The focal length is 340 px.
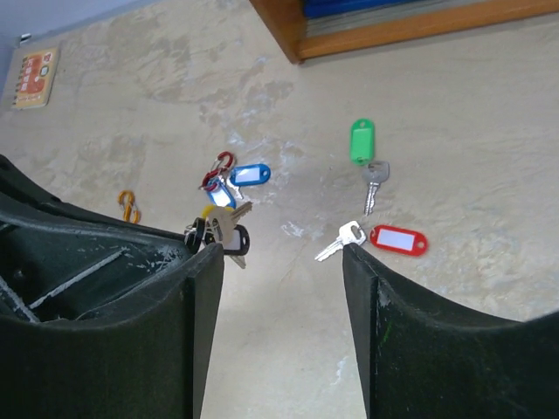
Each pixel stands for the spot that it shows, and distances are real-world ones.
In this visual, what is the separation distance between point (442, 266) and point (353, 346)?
0.104 meters

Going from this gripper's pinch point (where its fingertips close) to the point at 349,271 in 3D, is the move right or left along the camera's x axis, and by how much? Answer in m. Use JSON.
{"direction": "right", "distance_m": 0.026}

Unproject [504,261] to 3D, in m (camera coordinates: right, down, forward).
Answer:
(0.174, 0.038, 0.269)

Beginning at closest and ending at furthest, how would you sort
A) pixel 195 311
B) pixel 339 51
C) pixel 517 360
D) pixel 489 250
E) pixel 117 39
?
1. pixel 517 360
2. pixel 195 311
3. pixel 489 250
4. pixel 339 51
5. pixel 117 39

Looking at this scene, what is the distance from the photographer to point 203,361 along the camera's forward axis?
112mm

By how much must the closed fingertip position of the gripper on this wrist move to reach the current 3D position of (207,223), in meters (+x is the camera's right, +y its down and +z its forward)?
(-0.043, -0.010, 0.046)

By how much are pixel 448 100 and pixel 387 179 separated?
90 mm

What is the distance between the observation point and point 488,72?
302 millimetres

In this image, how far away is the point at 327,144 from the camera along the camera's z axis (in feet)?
1.152

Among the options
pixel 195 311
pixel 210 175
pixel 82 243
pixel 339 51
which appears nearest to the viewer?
pixel 195 311

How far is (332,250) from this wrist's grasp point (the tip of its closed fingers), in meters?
0.183

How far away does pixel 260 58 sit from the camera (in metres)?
0.409

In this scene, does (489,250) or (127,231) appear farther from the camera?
(489,250)

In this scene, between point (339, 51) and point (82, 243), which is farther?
point (339, 51)

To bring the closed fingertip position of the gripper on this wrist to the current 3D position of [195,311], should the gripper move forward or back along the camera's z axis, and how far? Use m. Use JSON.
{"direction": "back", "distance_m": 0.048}

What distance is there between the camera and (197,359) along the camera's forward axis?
0.345ft

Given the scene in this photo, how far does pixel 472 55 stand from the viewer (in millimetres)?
311

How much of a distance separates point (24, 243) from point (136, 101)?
0.370 metres

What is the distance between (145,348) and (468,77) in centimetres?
34.5

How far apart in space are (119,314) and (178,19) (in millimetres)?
520

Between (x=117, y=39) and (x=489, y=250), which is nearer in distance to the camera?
(x=489, y=250)

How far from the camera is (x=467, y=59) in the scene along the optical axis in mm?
312

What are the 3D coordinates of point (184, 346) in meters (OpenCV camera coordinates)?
(-0.027, 0.036, 0.092)

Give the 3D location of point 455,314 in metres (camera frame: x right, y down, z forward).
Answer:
(0.036, 0.021, 0.072)

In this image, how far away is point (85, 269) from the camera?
17.7 centimetres

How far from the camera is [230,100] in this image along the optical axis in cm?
41.4
